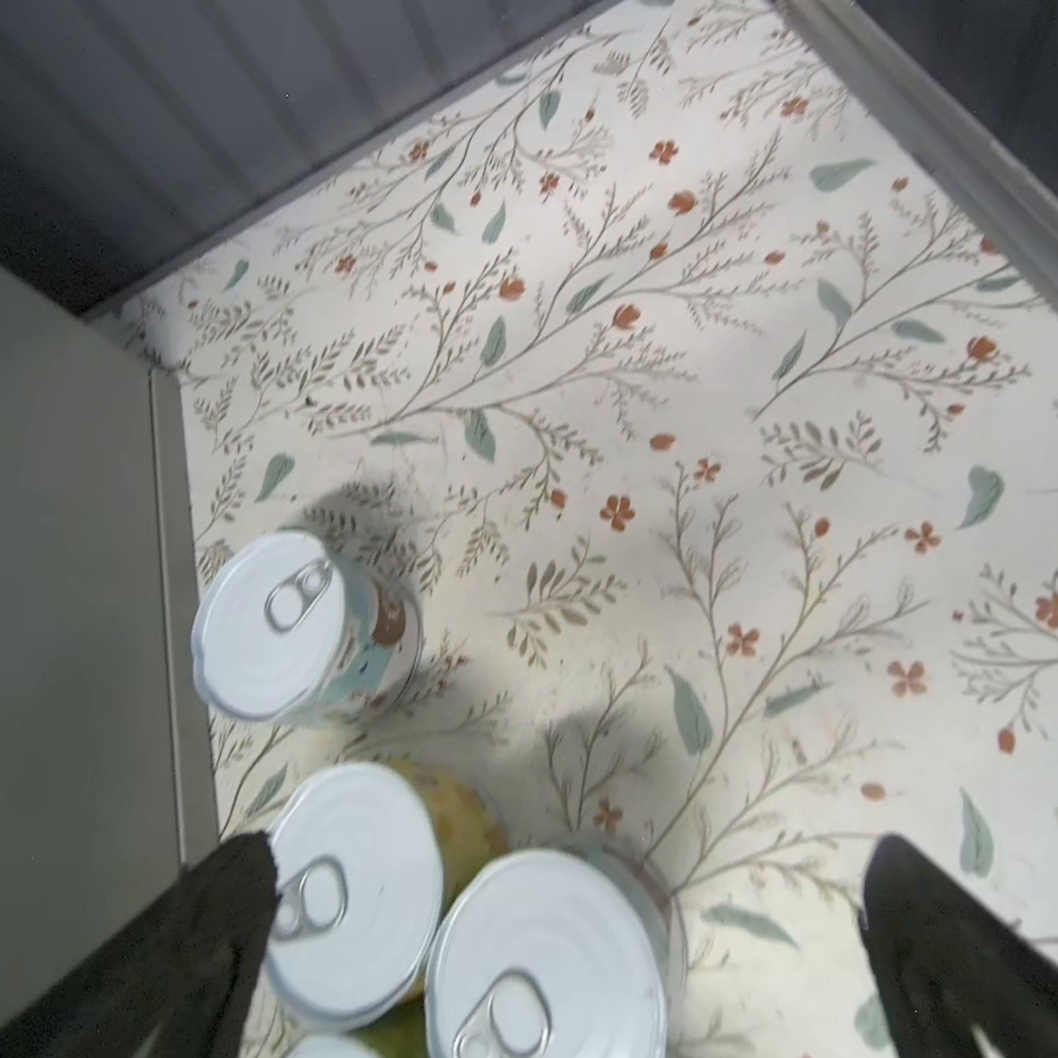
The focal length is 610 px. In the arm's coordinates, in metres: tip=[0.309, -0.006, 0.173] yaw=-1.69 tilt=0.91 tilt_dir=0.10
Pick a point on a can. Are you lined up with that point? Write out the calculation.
Can: pixel (309, 633)
Where the gripper would land, going straight down: (675, 833)
Error right in the picture ≈ -0.136 m
Error up in the picture ≈ 0.070 m
Picture right, in the arm's axes = (cos(yaw), sin(yaw)) = (cos(-1.69), sin(-1.69)) = (-0.119, -0.993)
Picture up, in the arm's axes = (-sin(yaw), cos(yaw)) = (0.993, -0.119)
Move = error right · picture right + error up · picture up = -0.136 · (-0.119, -0.993) + 0.070 · (0.993, -0.119) = (0.086, 0.127) m
Target = tip + move = (0.309, -0.006) + (0.086, 0.127) = (0.395, 0.121) m
Distance to move = √(0.086² + 0.127²) = 0.153 m
Lined up (within 0.02 m)? 0.153 ≥ 0.02, so no
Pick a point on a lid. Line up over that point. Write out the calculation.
Lid: pixel (542, 974)
Where the gripper would land, going straight down: (675, 833)
Error right in the picture ≈ -0.037 m
Error up in the picture ≈ -0.034 m
Picture right, in the arm's axes = (cos(yaw), sin(yaw)) = (cos(-1.69), sin(-1.69)) = (-0.119, -0.993)
Picture up, in the arm's axes = (-sin(yaw), cos(yaw)) = (0.993, -0.119)
Move = error right · picture right + error up · picture up = -0.037 · (-0.119, -0.993) + (-0.034) · (0.993, -0.119) = (-0.029, 0.041) m
Target = tip + move = (0.309, -0.006) + (-0.029, 0.041) = (0.280, 0.035) m
Distance to move = √((-0.029)² + 0.041²) = 0.050 m
Lined up before moving (within 0.02 m)? 0.050 ≥ 0.02, so no
